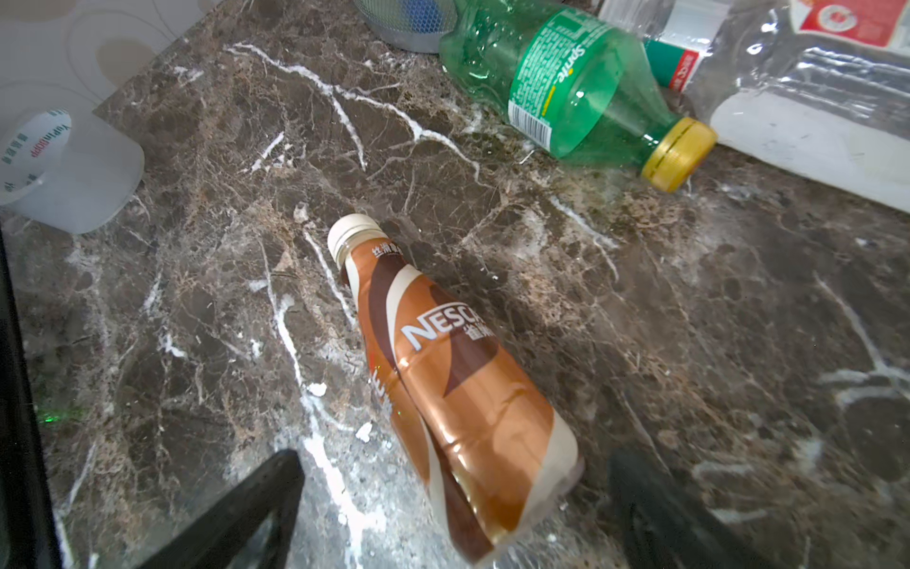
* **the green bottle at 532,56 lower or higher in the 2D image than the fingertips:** higher
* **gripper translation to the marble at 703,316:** right by 0.124 m, up by 0.002 m and forward by 0.074 m
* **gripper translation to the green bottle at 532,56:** right by 0.038 m, up by 0.111 m and forward by 0.128 m
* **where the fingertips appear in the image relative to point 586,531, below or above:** above
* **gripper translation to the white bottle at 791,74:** right by 0.144 m, up by 0.102 m and forward by 0.097 m
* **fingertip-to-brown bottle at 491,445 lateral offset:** right by 0.012 m
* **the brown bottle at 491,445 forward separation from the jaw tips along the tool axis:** 0.009 m
